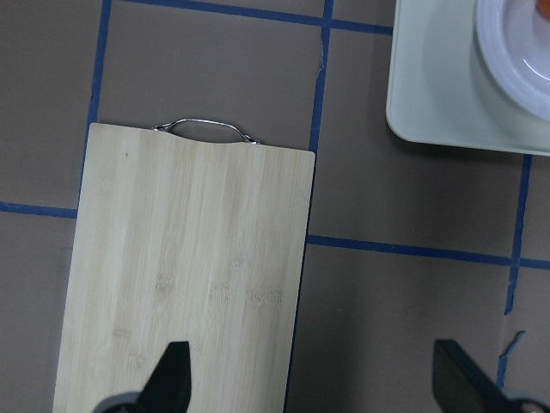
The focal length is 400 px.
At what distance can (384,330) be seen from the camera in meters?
0.439

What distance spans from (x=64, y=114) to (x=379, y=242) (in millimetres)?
370

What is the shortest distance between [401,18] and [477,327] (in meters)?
0.350

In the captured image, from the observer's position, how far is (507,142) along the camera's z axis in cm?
44.4

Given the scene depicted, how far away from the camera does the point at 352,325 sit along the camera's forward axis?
43.8 cm

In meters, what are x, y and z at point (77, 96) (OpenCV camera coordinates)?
(-0.216, -0.121, 0.432)

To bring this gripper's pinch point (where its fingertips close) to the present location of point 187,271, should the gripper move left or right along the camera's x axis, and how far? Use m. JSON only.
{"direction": "left", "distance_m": 0.107}

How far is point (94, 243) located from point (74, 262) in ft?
0.097

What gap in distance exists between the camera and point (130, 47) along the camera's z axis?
0.434 m

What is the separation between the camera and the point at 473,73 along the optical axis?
0.444 m

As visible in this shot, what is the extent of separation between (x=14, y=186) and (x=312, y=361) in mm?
375

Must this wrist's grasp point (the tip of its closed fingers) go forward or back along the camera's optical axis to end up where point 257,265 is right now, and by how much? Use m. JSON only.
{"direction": "forward", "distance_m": 0.263}

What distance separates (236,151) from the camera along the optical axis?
42.6 cm

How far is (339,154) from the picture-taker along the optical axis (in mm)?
439

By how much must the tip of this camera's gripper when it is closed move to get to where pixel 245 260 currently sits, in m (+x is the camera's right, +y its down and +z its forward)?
(-0.046, -0.002, 0.262)

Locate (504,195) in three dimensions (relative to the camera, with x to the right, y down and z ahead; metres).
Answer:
(0.254, -0.014, 0.444)

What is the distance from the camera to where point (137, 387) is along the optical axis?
1.372ft

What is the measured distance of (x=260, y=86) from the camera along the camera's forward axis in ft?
1.435

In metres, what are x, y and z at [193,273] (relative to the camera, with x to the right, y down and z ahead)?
(-0.088, 0.069, 0.420)

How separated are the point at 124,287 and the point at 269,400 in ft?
0.640

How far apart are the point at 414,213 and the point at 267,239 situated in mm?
165

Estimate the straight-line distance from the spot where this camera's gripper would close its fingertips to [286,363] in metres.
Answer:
0.287
